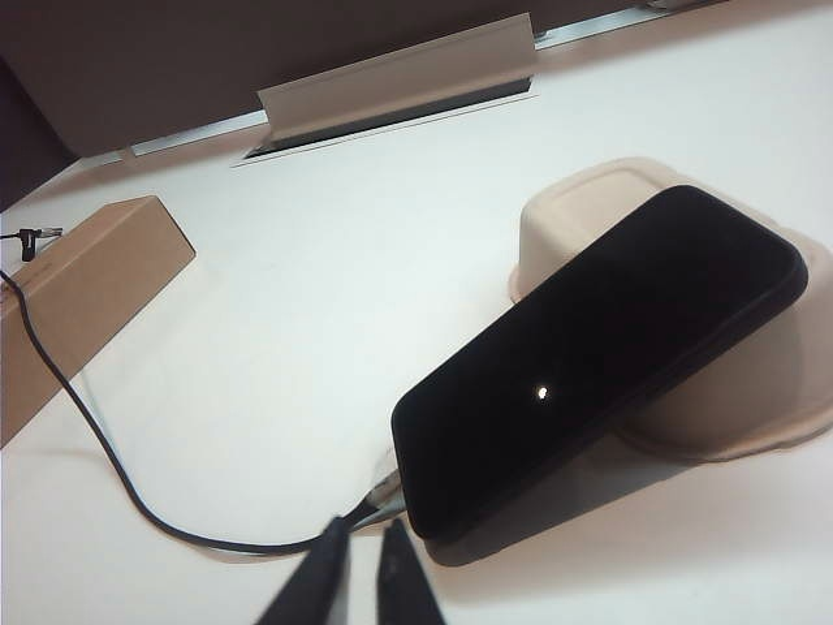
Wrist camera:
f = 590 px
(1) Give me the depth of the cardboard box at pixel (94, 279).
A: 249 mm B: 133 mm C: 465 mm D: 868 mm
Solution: C
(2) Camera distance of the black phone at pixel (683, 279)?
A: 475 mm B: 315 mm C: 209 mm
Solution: C
